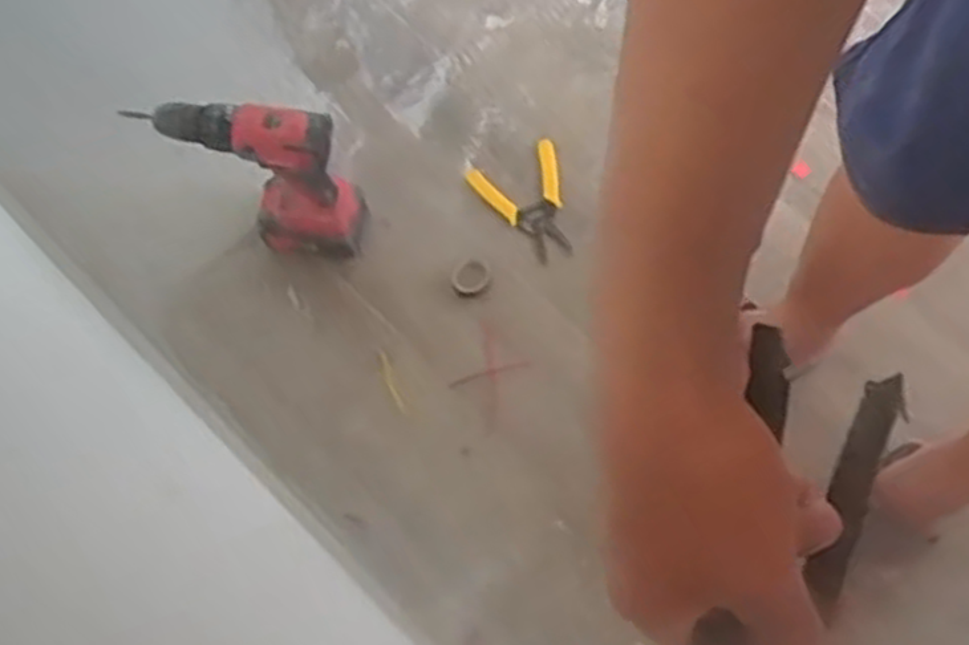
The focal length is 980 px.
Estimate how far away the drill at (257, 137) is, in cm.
106.9
